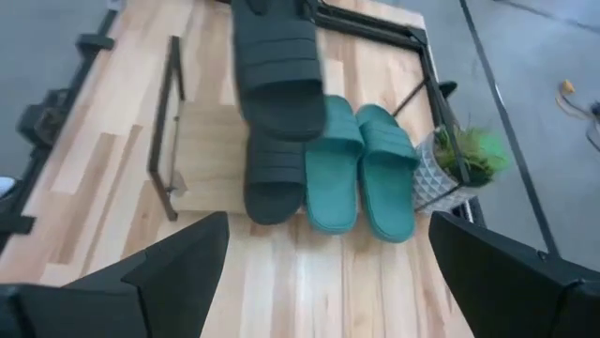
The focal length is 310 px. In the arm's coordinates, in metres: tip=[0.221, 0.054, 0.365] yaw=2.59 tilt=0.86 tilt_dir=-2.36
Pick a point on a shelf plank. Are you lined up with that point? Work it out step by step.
Shelf plank: at (202, 178)
Where the gripper would land, going straight down: (237, 298)
Error right in the picture ≈ -0.073 m
Error up in the picture ≈ 0.166 m
Picture right, in the arm's axes = (cos(yaw), sin(yaw)) = (cos(2.59), sin(2.59)) = (-0.852, 0.524)
Picture up, in the arm's axes = (-sin(yaw), cos(yaw)) = (-0.524, -0.852)
Move = error right * picture right + error up * picture up = -0.073 * (-0.852, 0.524) + 0.166 * (-0.524, -0.852) = (-0.025, -0.180) m
Goal = tip + move = (0.221, 0.054) + (-0.025, -0.180) = (0.196, -0.126) m
Length of the move = sqrt((-0.025)^2 + (-0.180)^2) = 0.182 m
Lined up (within 0.02 m)? 0.182 >= 0.02, so no
